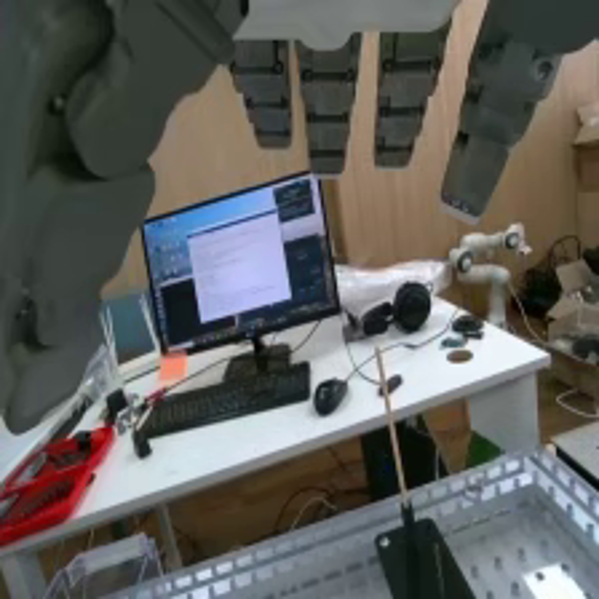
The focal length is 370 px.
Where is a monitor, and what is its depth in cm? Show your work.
Position in the image: (242, 260)
Edge pixels: (150, 288), (326, 244)
Size in the image = √((326 - 150)² + (288 - 244)²) = 181 px
Actual size ≈ 51.9 cm
Distance = focal length · actual size / size in the image = 370 · 51.9 / 181 = 106.1 cm
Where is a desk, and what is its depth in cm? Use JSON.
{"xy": [319, 429], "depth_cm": 74.5}
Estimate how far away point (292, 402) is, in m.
0.86
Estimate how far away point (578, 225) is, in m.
2.90
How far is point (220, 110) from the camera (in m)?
2.48
